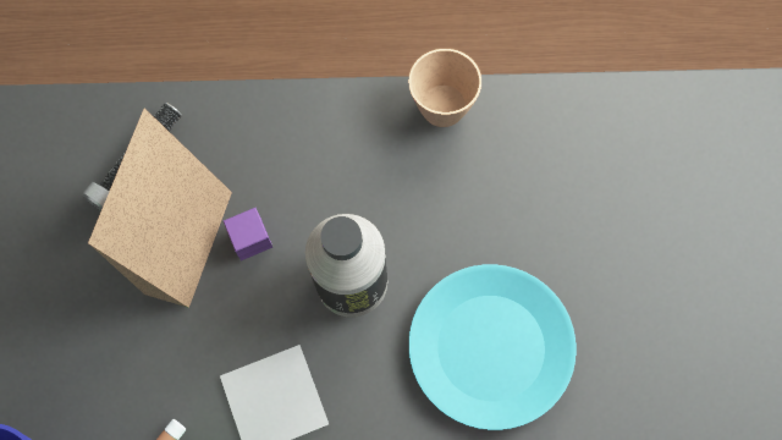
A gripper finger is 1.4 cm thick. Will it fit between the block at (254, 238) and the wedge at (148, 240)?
No.
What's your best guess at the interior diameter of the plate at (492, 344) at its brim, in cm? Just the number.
13.3
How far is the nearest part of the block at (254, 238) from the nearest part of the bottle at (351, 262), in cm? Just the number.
4.5
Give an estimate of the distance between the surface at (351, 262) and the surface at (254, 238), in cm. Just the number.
12.9
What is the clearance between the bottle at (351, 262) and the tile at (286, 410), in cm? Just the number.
3.9
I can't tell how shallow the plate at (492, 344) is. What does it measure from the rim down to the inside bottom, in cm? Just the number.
1.2
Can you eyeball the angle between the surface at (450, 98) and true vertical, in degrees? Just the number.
90
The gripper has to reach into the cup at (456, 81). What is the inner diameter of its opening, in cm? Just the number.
5.9
